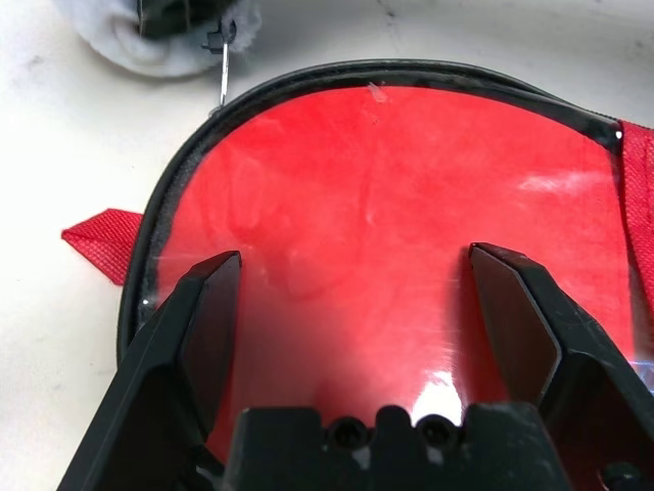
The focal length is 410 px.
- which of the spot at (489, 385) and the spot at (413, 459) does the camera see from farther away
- The spot at (489, 385)
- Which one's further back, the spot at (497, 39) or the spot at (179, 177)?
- The spot at (497, 39)
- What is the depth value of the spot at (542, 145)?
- 14.1 cm
